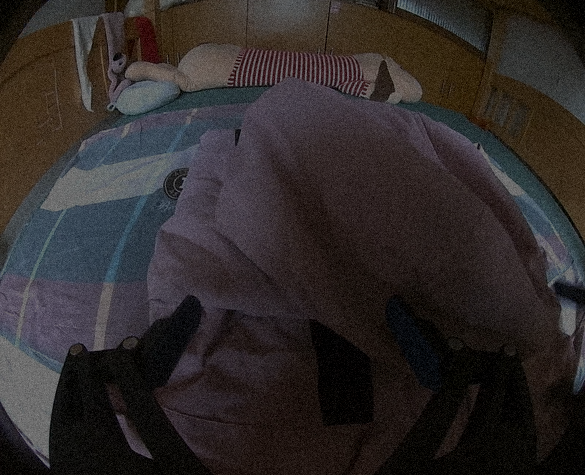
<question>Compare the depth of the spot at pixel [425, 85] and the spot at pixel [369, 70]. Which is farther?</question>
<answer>the spot at pixel [425, 85]</answer>
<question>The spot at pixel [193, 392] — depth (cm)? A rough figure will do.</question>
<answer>10 centimeters</answer>
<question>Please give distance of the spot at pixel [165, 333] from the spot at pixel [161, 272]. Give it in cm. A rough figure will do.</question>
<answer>10 centimeters</answer>
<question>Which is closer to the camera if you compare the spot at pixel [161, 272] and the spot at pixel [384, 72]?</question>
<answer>the spot at pixel [161, 272]</answer>
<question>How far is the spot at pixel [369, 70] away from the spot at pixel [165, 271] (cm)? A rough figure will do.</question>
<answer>94 centimeters</answer>
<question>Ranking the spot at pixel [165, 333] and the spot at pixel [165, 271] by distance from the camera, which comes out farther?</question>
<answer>the spot at pixel [165, 271]</answer>
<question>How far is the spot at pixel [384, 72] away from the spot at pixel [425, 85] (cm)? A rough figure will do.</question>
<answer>51 centimeters</answer>
